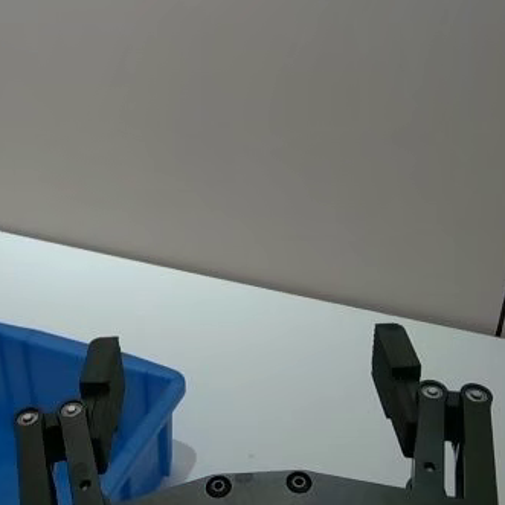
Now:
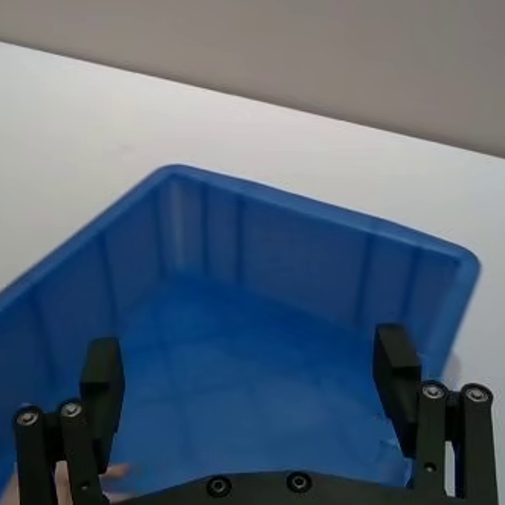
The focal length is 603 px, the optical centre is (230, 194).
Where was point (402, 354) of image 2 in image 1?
on the gripper
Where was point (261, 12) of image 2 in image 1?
[79, 181]
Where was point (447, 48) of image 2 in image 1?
[217, 208]
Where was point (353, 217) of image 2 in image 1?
hidden
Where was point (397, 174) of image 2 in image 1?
[182, 309]
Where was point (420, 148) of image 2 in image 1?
[204, 286]
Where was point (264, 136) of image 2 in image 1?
[80, 282]
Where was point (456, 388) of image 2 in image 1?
[189, 479]
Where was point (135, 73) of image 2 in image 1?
out of view
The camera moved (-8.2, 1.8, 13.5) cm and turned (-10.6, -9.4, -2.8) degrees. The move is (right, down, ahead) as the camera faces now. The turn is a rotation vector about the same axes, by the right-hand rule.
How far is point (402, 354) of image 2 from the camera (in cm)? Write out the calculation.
Same point in image 1: it moves with the camera, so can't triangulate
Estimated depth ≈ 16.2 cm
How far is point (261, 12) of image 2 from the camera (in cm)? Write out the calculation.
Same point in image 1: (79, 181)
Lens distortion: small
Corrected for the turn = (79, 181) rotated by (10.6, 9.4, 2.8) degrees = (182, 64)
Disparity in x = 182 - 261 = -79 px
Pixels from centre = 182 - 230 = -48 px
Depth = (focal length * move right - pixels from centre * move ahead) / disparity = (603 * (-8.2) - (-48) * 13.5) / (-79) = (-4944.6 - (-648)) / (-79) = -4296.6 / (-79) = 54.4 cm
